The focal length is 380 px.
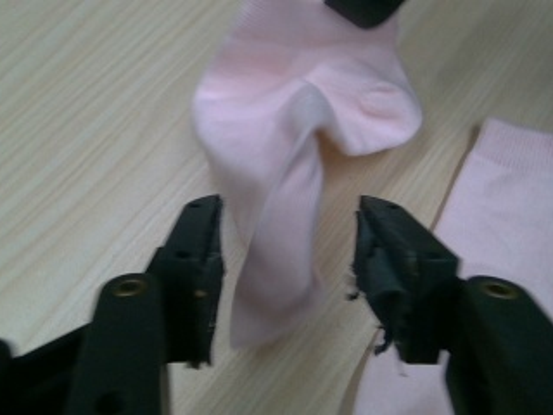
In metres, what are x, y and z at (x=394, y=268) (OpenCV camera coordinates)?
(0.026, 0.014, 0.084)

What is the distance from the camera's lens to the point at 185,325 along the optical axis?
74 millimetres

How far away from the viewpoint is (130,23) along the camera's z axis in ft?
0.72

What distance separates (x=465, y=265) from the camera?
0.507ft

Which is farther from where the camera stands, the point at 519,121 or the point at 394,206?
the point at 519,121

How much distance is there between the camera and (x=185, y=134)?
187 mm

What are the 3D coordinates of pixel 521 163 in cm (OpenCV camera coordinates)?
(11.0, -2.0, 17.4)

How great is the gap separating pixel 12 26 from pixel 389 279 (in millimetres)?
267

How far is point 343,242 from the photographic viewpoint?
162 millimetres

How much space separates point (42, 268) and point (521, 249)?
0.20m

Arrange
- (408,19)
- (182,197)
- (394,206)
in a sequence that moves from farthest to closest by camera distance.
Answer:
(408,19) → (182,197) → (394,206)

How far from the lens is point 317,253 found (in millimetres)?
160

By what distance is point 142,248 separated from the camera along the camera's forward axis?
162 mm

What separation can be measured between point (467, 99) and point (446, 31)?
4.8 cm

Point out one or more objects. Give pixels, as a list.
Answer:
- loose sock (298, 121)

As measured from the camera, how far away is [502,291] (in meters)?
0.07

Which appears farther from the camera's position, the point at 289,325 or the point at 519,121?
the point at 519,121

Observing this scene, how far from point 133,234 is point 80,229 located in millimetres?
26
